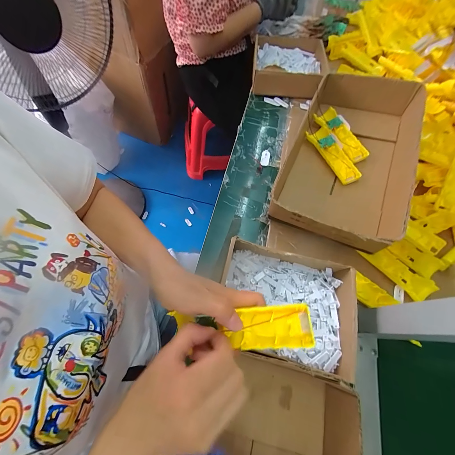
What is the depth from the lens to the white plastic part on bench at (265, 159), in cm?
55.0
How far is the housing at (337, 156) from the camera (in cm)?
51.3
